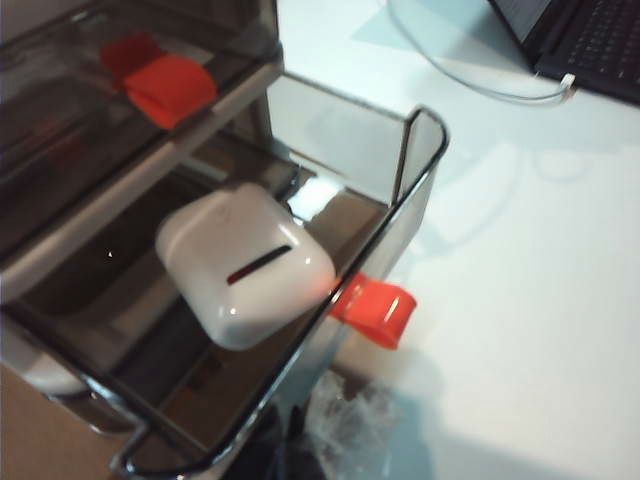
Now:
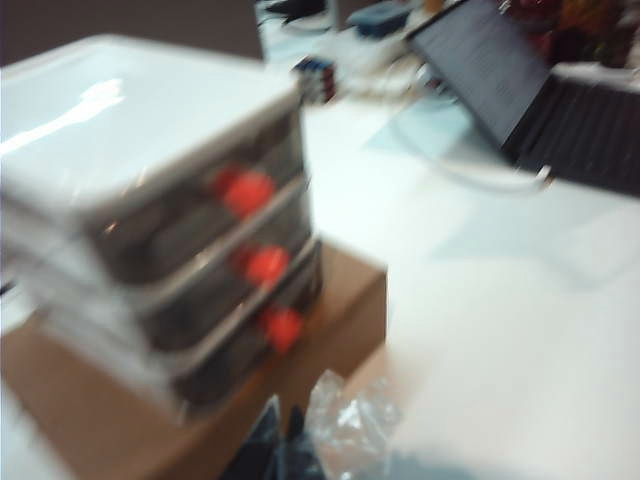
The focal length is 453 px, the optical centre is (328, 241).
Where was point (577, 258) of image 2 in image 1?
[601, 188]
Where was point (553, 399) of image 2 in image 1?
[568, 359]
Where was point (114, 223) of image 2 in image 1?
out of view
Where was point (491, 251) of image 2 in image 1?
[502, 175]
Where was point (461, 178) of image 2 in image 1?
[469, 82]
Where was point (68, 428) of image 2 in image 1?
out of view
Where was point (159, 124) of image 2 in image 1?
out of view
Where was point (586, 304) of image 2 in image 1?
[609, 244]
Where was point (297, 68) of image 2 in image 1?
out of view
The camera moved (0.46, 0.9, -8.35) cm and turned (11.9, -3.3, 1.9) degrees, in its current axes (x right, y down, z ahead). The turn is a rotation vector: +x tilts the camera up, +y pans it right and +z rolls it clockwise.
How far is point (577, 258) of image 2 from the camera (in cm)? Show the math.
Match in image 1: (601, 188)
Lens distortion: small
Without the rotation = (601, 188) rotated by (-11.9, 3.3, -1.9) degrees = (636, 272)
Disparity in x = 636 - 577 = 59 px
Pixels from centre = 636 - 328 = 308 px
Depth = (focal length · move right - pixels from centre · move ahead) / disparity = (453 · 0.46 - 308 · (-8.35)) / 59 = (208.38 - (-2571.8)) / 59 = 2780.18 / 59 = 47.1 cm
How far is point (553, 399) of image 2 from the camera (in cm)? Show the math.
Match in image 1: (568, 359)
Lens distortion: small
Without the rotation = (568, 359) rotated by (-11.9, 3.3, -1.9) degrees = (630, 463)
Disparity in x = 630 - 553 = 77 px
Pixels from centre = 630 - 328 = 302 px
Depth = (focal length · move right - pixels from centre · move ahead) / disparity = (453 · 0.46 - 302 · (-8.35)) / 77 = (208.38 - (-2521.7)) / 77 = 2730.08 / 77 = 35.5 cm
